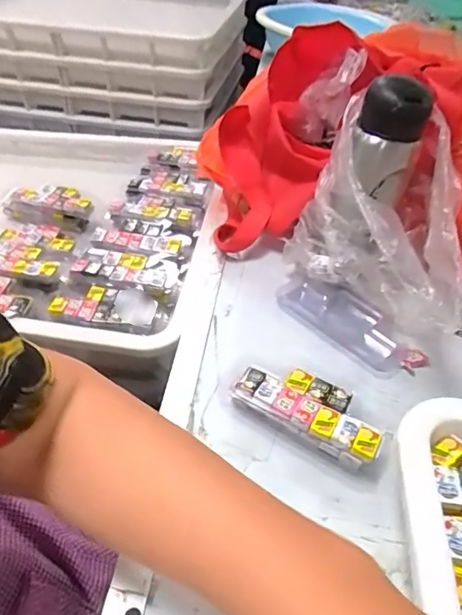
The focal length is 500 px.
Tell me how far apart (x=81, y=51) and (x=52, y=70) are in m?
0.083

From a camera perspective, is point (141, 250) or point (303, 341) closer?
point (303, 341)

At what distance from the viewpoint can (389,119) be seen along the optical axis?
1.426 feet

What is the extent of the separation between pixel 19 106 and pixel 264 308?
89.7 centimetres

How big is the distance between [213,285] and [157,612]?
1.039 ft

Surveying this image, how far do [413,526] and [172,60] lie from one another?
0.950 metres

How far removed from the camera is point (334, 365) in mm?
465

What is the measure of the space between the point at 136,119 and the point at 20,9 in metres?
0.509

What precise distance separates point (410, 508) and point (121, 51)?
0.969 m

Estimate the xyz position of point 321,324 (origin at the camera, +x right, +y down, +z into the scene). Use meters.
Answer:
(0.092, 0.017, 0.511)

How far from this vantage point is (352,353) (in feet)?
1.578

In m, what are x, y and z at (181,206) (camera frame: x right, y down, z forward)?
(-0.071, -0.144, 0.722)

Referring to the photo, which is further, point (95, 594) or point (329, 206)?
point (329, 206)

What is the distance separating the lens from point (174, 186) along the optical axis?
2.523ft

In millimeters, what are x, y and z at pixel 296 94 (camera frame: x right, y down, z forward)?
(75, -245, 581)

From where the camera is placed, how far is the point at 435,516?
0.992 ft

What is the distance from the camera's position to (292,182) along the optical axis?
0.576 meters

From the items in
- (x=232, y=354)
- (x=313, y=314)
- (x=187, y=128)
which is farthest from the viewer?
(x=187, y=128)

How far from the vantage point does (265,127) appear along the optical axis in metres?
0.548

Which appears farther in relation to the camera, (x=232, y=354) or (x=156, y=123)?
(x=156, y=123)

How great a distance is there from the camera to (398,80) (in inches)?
17.18

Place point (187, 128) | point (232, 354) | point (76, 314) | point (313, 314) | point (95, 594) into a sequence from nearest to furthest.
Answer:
point (95, 594) < point (232, 354) < point (313, 314) < point (76, 314) < point (187, 128)

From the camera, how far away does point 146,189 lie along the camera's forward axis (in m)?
0.764
